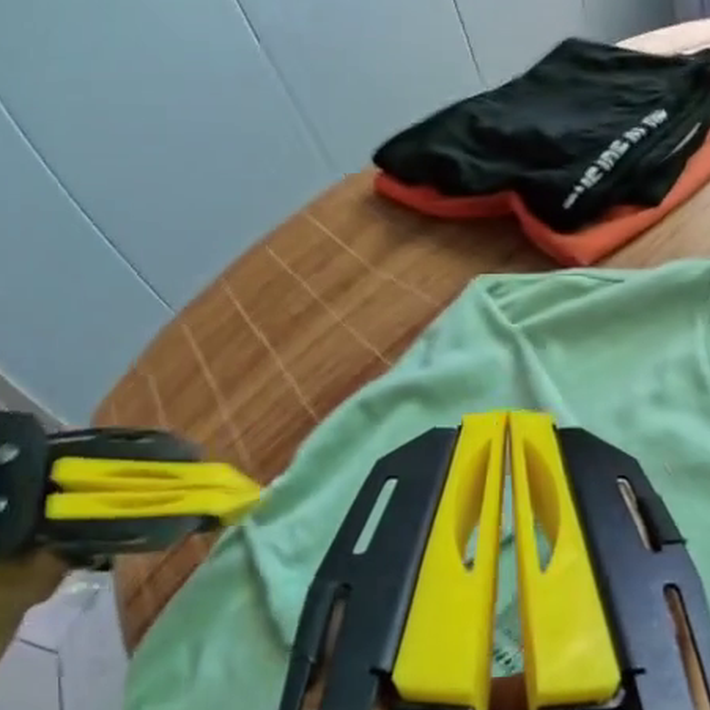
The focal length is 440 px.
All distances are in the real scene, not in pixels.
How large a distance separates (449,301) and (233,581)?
26.6 centimetres

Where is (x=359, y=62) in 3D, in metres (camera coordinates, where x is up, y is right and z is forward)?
(0.817, -0.048, 1.150)

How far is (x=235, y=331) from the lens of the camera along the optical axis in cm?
52.2

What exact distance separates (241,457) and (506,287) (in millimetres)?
251

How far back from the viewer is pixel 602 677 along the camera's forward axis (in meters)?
0.044

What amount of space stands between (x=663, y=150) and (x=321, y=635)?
17.19 inches

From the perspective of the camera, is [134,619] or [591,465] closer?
[591,465]

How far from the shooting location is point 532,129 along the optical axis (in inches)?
15.57

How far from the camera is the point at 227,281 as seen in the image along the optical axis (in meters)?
0.639

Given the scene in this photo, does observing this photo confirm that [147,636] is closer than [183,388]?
Yes

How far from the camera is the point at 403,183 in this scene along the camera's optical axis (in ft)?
1.644

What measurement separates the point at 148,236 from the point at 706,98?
3.961ft

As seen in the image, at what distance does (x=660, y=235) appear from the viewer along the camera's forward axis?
0.968 feet

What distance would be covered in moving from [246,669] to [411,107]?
4.525 feet

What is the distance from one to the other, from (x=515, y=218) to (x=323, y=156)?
38.02 inches

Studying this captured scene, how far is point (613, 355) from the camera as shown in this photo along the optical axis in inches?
9.53

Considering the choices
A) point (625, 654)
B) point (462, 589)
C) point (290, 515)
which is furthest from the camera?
point (290, 515)

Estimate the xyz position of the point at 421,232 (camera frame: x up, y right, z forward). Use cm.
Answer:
(12.9, 6.3, 46.2)

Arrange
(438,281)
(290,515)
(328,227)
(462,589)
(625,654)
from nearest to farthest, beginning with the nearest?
1. (625,654)
2. (462,589)
3. (290,515)
4. (438,281)
5. (328,227)

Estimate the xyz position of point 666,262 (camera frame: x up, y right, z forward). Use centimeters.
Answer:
(8.1, 22.4, 27.3)

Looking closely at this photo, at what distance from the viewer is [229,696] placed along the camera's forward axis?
22.6cm

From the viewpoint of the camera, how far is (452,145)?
0.458 meters

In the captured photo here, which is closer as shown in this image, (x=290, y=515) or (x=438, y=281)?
(x=290, y=515)
